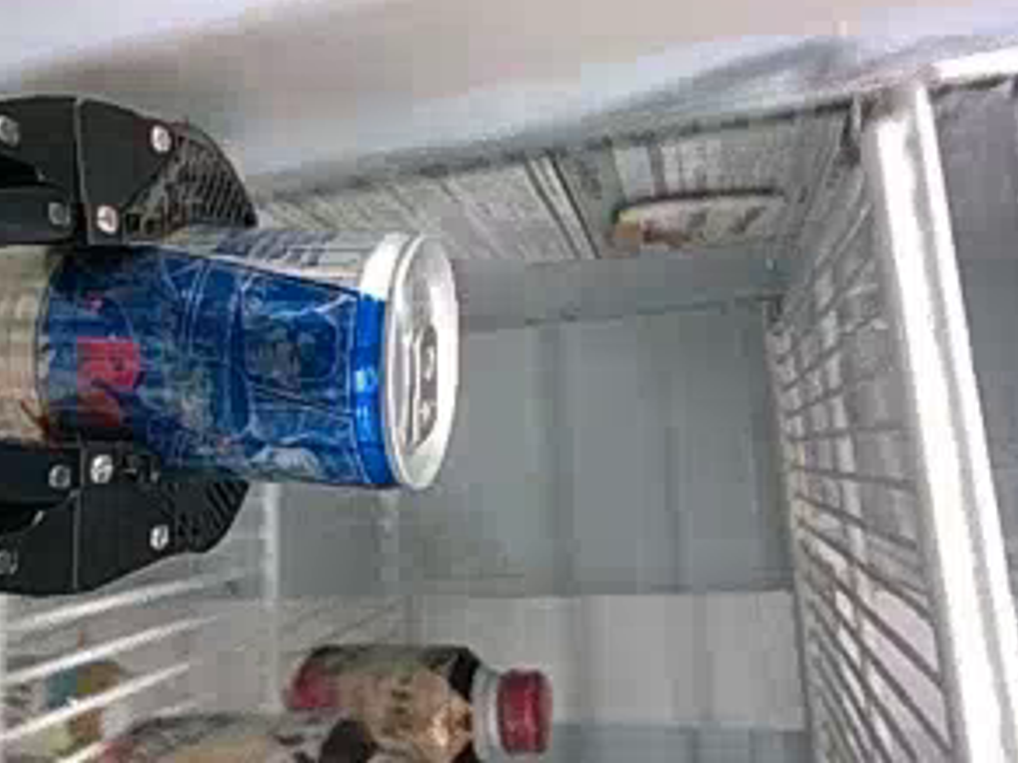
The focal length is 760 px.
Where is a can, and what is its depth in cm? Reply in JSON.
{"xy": [250, 351], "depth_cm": 13.2}
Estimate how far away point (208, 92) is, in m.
0.208
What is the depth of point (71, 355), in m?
0.136
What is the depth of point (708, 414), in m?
0.519
